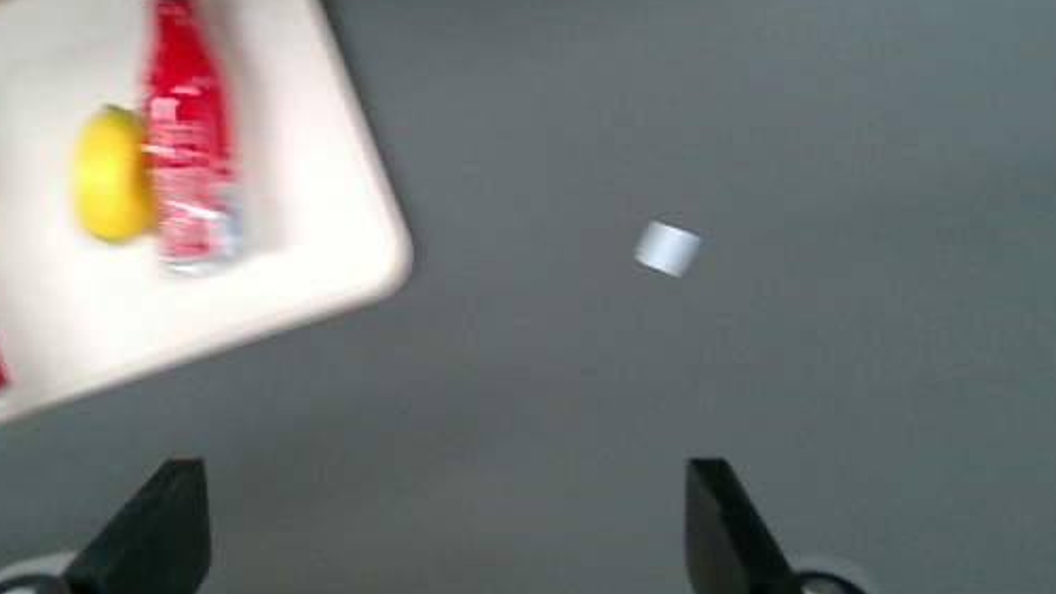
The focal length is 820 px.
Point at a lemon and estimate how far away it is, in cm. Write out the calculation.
Position in the image: (110, 176)
Edge pixels: (99, 112), (119, 241)
Size in pixels = √((119 − 99)² + (241 − 112)²) = 131 px
Real size ≈ 8.1 cm
Distance = focal length × real size ÷ size in pixels = 820 × 8.1 ÷ 131 = 50.7 cm
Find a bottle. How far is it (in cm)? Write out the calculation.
Position in the image: (186, 136)
Edge pixels: (147, 122), (226, 111)
Size in pixels = √((226 − 147)² + (122 − 111)²) = 80 px
Real size ≈ 4.7 cm
Distance = focal length × real size ÷ size in pixels = 820 × 4.7 ÷ 80 = 48.2 cm
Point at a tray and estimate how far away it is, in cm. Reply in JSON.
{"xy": [343, 225], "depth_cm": 53.3}
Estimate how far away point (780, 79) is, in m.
0.50
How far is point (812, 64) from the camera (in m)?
0.50
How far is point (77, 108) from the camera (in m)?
0.53
